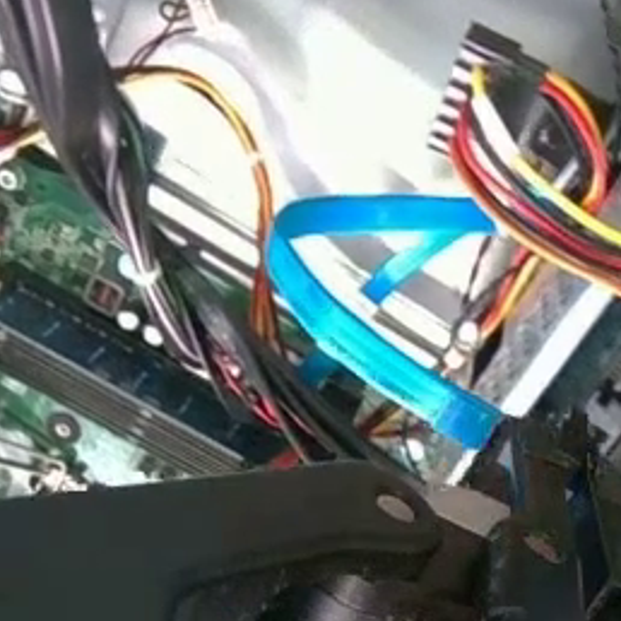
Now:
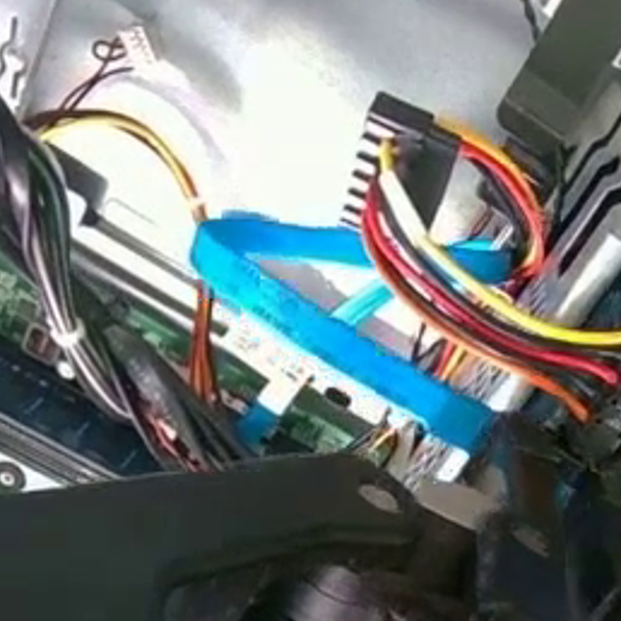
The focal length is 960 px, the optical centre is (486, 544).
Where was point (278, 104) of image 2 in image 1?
[333, 64]
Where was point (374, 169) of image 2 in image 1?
[465, 95]
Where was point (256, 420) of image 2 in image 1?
[315, 364]
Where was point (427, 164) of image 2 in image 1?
[515, 90]
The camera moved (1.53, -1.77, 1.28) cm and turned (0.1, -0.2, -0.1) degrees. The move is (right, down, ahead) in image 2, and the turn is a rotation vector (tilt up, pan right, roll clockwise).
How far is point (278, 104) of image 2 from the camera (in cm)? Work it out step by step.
Same point in image 1: (333, 64)
Lens distortion: small
With the camera's turn undone = (333, 64) rotated by (-0.1, 0.2, 0.1) degrees = (337, 66)
Shift in x = 337 - 278 = 59 px
Pixels from centre = 337 - 486 = -149 px
Depth = (focal length * move right - pixels from centre * move ahead) / shift = (960 * 1.53 - (-149) * 1.28) / 59 = (1468.8 - (-190.72)) / 59 = 1659.52 / 59 = 28.1 cm
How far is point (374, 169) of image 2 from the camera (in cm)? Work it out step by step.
Same point in image 1: (465, 95)
Lens distortion: small
With the camera's turn undone = (465, 95) rotated by (-0.1, 0.2, 0.1) degrees = (469, 97)
Shift in x = 469 - 374 = 95 px
Pixels from centre = 469 - 486 = -17 px
Depth = (focal length * move right - pixels from centre * move ahead) / shift = (960 * 1.53 - (-17) * 1.28) / 95 = (1468.8 - (-21.76)) / 95 = 1490.56 / 95 = 15.7 cm
